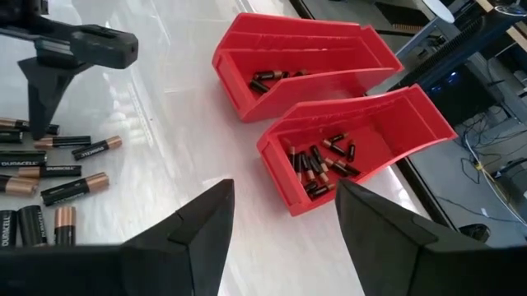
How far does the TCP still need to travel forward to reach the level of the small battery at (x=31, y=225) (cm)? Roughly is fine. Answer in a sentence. To be level with the small battery at (x=31, y=225), the gripper must still advance 7 centimeters.
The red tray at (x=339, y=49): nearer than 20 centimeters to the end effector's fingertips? no
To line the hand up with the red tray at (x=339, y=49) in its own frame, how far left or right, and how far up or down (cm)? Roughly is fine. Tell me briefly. It's 13 centimeters to the right and 5 centimeters up.
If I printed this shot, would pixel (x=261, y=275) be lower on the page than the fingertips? Yes.
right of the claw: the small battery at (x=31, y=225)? no
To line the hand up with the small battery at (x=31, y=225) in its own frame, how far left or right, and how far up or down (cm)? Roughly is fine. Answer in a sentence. It's 19 centimeters to the left and 7 centimeters down in the gripper's frame.
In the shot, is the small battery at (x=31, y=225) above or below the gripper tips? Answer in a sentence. The small battery at (x=31, y=225) appears below the gripper tips in the shot.
